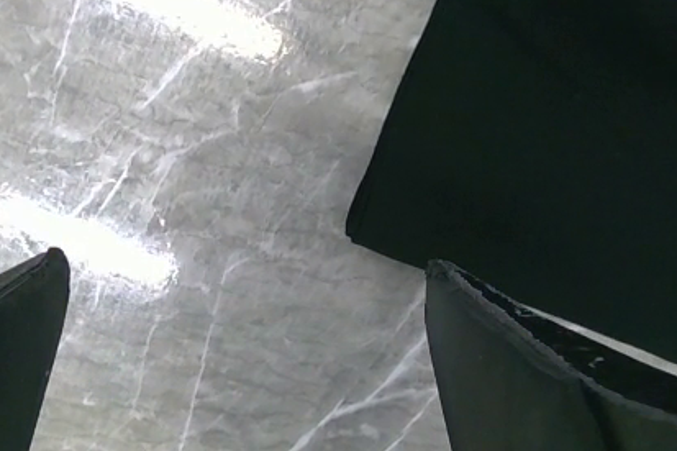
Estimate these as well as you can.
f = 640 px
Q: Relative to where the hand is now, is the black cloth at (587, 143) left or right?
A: right
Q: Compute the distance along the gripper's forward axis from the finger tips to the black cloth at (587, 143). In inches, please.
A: about 3.7 inches
